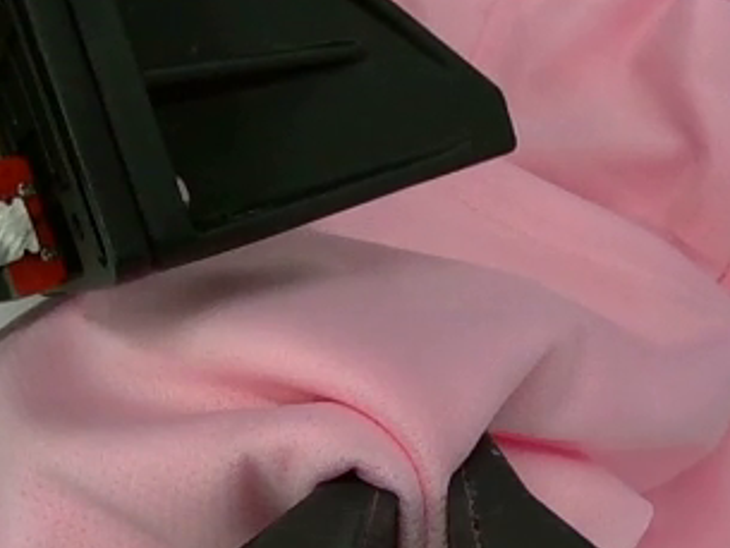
Need depth of the spot at column 453, row 386 from the camera. No need to be exact. Spell it out.
thirteen centimetres
Could you estimate how far the spot at column 499, row 137 is from the camera? No need to be exact. Spell it out.
seventeen centimetres
From the camera's point of view, is the spot at column 403, row 113 or the spot at column 192, row 159 farther away?
the spot at column 403, row 113
